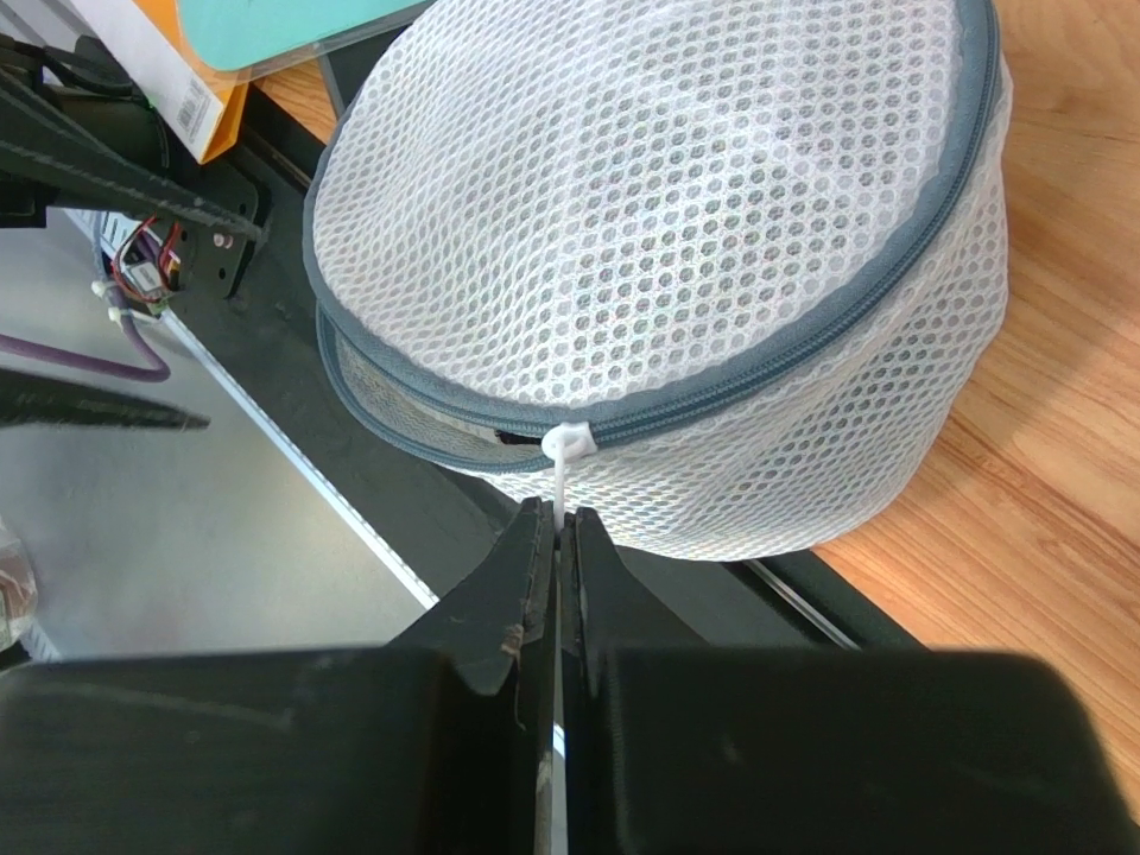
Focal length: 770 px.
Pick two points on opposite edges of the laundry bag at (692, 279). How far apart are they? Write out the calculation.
Actual size: about 15.7 cm
Endpoints: (311, 279), (1006, 279)
Apparent size = 1006 - 311 = 695 px
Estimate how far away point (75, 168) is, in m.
0.145
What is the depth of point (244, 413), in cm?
44.0
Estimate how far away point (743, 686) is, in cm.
3.3
